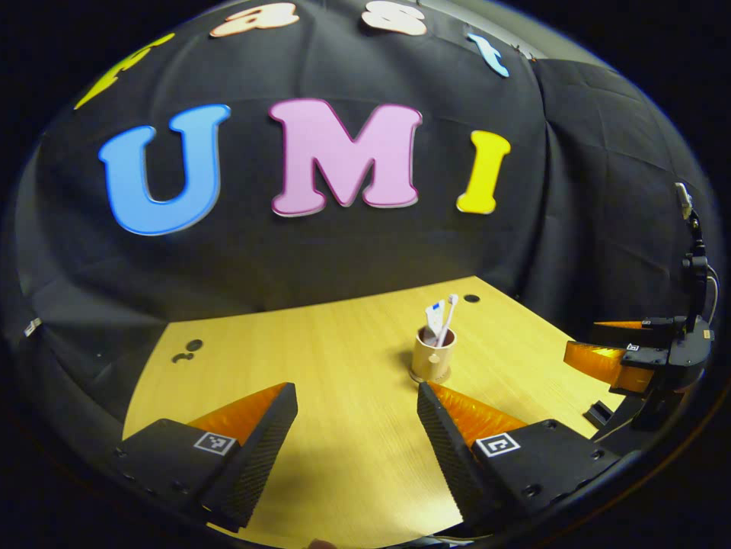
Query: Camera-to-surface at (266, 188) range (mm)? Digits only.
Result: 459
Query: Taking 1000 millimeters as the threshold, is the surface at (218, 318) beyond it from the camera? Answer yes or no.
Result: no
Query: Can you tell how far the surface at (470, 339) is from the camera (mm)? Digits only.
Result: 557
